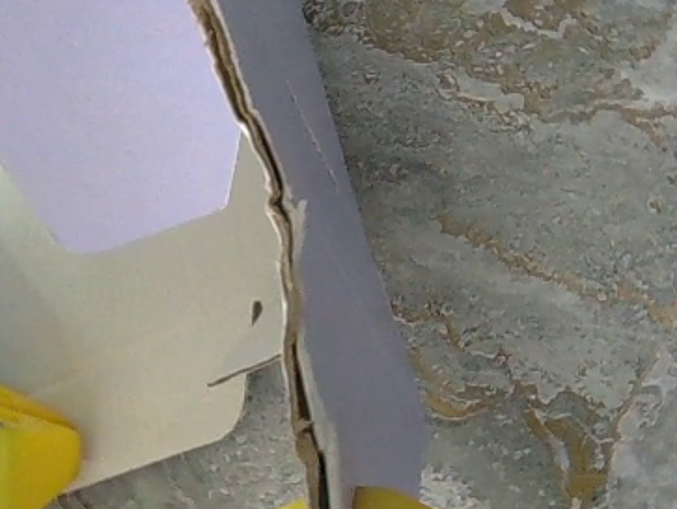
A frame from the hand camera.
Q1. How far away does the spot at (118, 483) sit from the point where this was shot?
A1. 25.2 cm

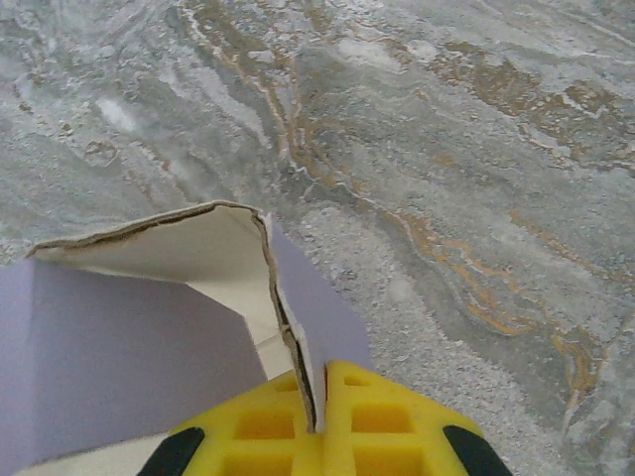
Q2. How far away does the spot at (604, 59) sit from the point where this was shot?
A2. 20.6 cm

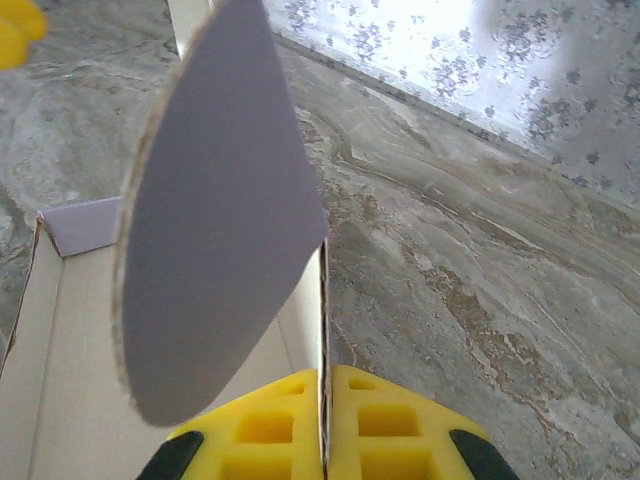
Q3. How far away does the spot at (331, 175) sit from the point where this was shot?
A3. 36.7 cm

